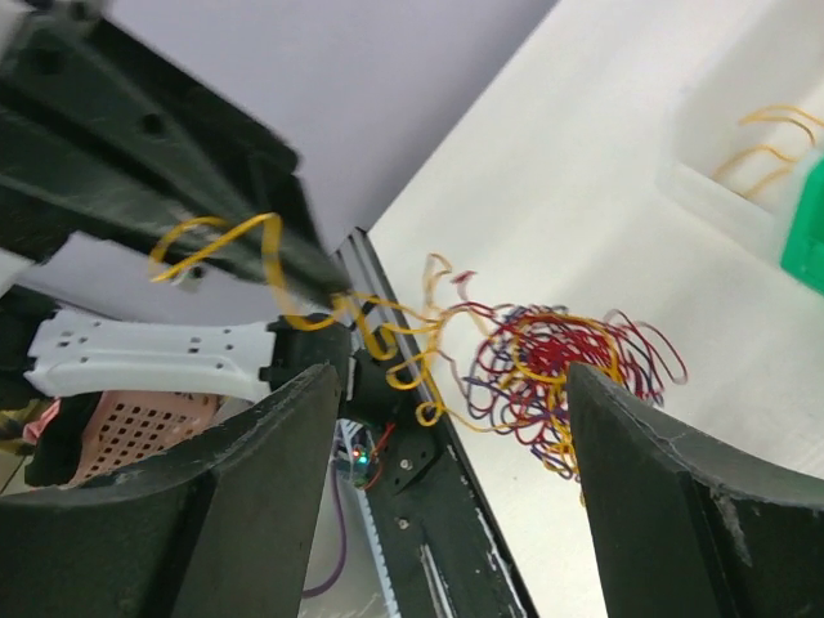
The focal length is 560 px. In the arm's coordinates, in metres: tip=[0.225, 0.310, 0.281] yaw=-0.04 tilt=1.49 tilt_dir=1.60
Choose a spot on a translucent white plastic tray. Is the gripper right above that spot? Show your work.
Translucent white plastic tray: pixel (792, 61)
Where the gripper would land: (762, 527)
Error right in the image ≈ 0.115 m
Error up in the image ≈ 0.290 m
Image right, in the arm's axes = (cos(yaw), sin(yaw)) = (cos(-0.04), sin(-0.04)) = (0.999, -0.040)
Image up, in the arm's axes = (-sin(yaw), cos(yaw)) = (0.040, 0.999)
Move = error right × image right + error up × image up = 0.115 × (0.999, -0.040) + 0.290 × (0.040, 0.999) = (0.126, 0.285) m
New position = tip + move = (0.225, 0.310) + (0.126, 0.285) = (0.351, 0.595) m
Length of the move = √(0.126² + 0.285²) = 0.312 m
Lined up (within 0.02 m)? 0.312 ≥ 0.02, so no
